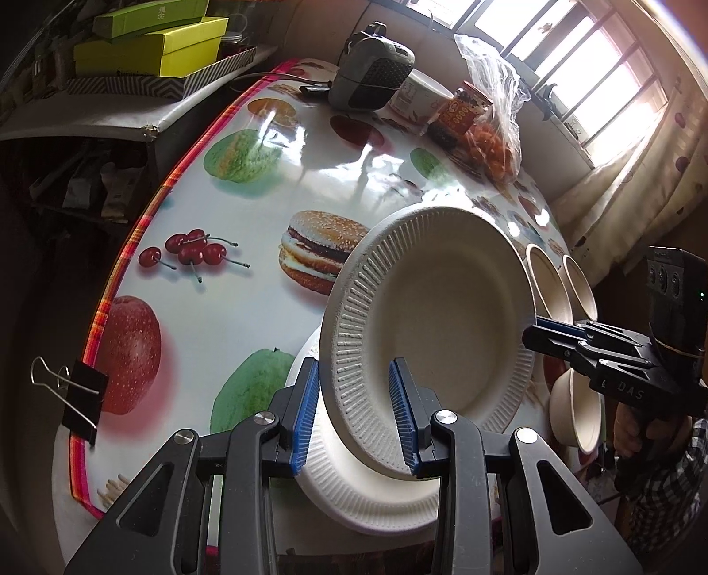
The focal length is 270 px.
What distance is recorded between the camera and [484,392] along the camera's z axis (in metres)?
0.17

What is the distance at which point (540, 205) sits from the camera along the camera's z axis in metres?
0.54

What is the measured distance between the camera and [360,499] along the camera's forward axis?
13.5 centimetres

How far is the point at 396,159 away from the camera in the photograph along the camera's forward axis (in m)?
0.33

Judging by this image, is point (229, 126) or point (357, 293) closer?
point (357, 293)

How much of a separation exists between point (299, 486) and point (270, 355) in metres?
0.09

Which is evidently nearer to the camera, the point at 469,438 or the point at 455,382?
the point at 469,438

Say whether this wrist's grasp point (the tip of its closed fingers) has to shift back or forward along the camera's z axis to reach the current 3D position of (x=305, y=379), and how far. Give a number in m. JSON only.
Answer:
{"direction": "back", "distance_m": 0.029}

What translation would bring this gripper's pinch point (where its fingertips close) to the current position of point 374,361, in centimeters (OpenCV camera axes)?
(1.1, -0.1, 0.7)

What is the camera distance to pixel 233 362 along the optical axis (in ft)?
0.52

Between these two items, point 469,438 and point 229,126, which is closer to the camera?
point 469,438

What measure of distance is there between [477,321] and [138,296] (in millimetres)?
234

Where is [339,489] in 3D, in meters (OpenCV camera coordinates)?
(-0.008, 0.115, 0.132)

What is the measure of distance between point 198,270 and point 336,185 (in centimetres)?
16.0

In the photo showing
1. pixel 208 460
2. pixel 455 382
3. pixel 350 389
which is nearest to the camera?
pixel 208 460

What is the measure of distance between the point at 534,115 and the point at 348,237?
74.2 cm

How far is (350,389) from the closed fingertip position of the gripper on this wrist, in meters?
0.01

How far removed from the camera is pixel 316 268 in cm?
21.1

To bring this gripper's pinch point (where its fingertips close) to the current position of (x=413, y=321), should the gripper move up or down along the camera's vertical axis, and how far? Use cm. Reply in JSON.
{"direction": "up", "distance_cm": 2.1}

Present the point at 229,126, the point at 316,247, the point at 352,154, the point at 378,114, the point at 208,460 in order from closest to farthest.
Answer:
1. the point at 208,460
2. the point at 316,247
3. the point at 229,126
4. the point at 352,154
5. the point at 378,114

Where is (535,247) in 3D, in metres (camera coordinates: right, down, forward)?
(0.248, -0.067, 0.304)

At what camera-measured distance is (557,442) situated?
0.793 ft

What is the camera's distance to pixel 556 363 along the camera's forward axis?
30.2 centimetres

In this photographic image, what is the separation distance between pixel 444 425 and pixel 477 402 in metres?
0.11

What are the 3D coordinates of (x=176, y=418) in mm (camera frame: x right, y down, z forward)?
(-106, 74, 128)

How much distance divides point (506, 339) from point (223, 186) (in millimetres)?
262

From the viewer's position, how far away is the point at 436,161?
384 mm
